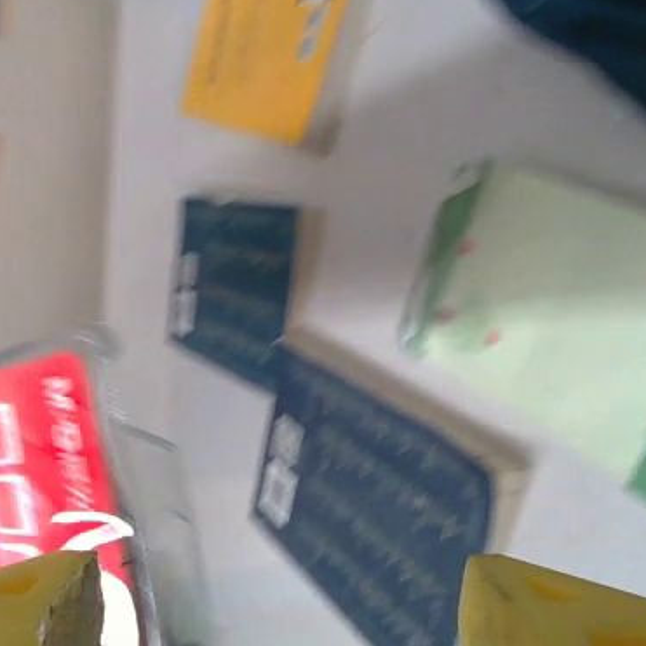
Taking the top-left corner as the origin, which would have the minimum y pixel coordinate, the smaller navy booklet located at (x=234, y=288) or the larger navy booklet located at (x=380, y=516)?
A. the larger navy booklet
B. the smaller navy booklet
B. the smaller navy booklet
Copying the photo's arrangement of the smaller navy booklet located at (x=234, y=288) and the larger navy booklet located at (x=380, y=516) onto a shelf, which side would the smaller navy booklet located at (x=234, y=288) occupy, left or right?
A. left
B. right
A. left
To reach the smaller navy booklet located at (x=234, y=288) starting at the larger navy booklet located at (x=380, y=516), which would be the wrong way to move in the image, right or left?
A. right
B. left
A. right
